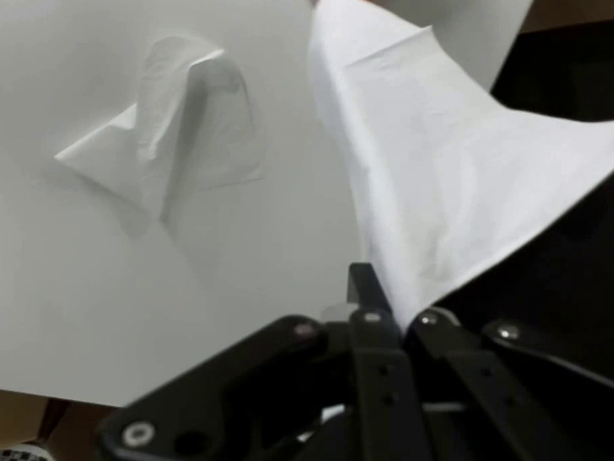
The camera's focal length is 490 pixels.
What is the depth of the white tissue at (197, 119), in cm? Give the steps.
Physical size ~ 17.8 cm
Opposite edges: (129, 199), (239, 72)
Size in pixels = sqrt((239 - 129)**2 + (199 - 72)**2) = 168 px
Distance = focal length * physical size / size in pixels = 490 * 17.8 / 168 = 51.9 cm
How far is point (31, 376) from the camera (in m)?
0.621
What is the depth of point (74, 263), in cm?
56.2
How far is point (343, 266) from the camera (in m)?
0.608
